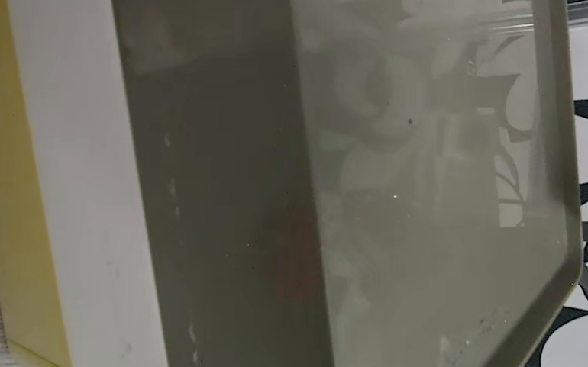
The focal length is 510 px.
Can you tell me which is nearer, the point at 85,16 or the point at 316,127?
the point at 316,127

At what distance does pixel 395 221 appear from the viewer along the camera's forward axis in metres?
0.14

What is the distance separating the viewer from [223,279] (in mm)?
141

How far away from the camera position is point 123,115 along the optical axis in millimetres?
162

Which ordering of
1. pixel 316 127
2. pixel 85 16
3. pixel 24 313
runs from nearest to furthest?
pixel 316 127
pixel 85 16
pixel 24 313

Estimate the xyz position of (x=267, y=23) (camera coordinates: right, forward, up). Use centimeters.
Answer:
(-0.5, 11.4, 3.4)

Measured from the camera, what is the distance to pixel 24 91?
0.678ft

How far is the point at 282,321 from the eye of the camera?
128 mm

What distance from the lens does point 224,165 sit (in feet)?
0.43

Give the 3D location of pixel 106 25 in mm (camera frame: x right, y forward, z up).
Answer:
(-54, 159, 45)

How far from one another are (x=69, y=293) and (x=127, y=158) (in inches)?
2.84

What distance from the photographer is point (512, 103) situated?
0.671 ft

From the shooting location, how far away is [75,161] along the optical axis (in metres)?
0.19

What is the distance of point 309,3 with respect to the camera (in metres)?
0.12

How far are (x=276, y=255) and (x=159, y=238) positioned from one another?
49mm

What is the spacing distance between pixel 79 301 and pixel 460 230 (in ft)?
0.46

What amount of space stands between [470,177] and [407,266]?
0.161ft

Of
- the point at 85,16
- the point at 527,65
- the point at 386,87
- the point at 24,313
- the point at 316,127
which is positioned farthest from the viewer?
the point at 24,313

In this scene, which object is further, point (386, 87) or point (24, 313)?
point (24, 313)

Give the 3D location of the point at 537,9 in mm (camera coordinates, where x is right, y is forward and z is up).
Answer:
(116, 223, 77)

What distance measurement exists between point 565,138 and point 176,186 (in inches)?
8.06

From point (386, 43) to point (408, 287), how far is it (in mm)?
67

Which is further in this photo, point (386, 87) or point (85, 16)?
point (85, 16)
